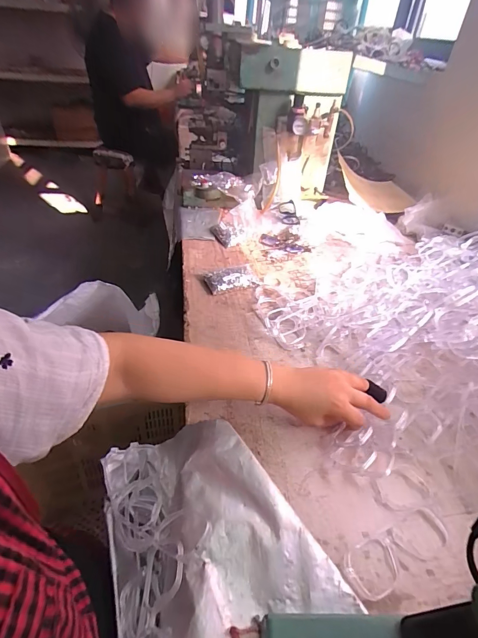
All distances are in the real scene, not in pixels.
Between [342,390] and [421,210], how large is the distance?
81.1cm

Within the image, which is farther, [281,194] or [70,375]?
[281,194]

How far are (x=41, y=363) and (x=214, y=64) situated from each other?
3.109ft

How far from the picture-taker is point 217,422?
19.36 inches

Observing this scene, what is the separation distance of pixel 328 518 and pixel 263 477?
96mm

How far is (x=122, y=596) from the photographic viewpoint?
378 mm

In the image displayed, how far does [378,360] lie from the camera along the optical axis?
2.069ft

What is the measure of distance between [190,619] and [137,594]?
3.28 inches

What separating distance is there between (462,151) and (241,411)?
1210 millimetres

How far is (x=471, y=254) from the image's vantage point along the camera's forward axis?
80.5cm

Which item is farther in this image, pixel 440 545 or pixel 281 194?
pixel 281 194

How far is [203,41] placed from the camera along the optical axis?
0.96 meters

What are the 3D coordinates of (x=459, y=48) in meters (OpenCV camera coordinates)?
(0.640, -0.785, 1.047)

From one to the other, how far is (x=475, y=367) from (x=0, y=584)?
660 millimetres

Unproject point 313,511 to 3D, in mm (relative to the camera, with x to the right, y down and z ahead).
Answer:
(94, 240, 450)

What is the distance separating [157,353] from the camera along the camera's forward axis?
438 mm

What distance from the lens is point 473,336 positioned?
521 mm

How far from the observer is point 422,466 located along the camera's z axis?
50.8 centimetres

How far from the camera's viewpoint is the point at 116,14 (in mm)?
2051

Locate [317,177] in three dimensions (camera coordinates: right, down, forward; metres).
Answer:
(0.240, -0.433, 1.104)

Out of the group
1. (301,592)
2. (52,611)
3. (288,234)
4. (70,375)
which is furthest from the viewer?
(288,234)

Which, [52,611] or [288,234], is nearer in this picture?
[52,611]

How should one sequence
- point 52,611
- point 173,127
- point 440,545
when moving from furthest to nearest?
point 173,127, point 440,545, point 52,611
